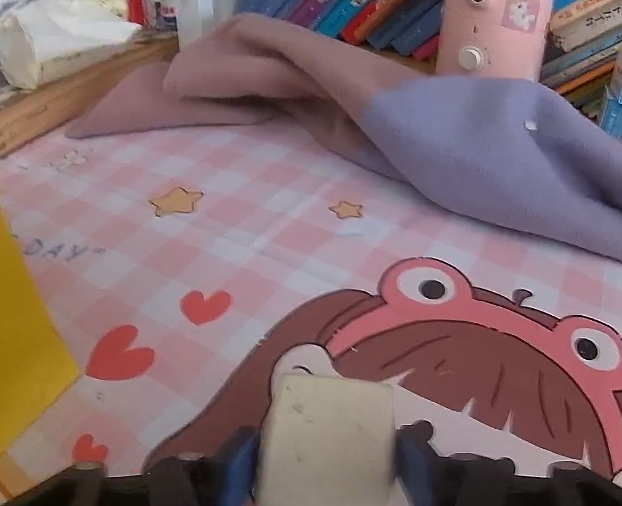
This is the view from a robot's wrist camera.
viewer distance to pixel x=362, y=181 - 31.0 cm
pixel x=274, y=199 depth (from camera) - 29.4 cm
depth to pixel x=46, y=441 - 16.2 cm
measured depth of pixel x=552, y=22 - 33.0 cm
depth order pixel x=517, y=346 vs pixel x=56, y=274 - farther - Pixel x=56, y=274
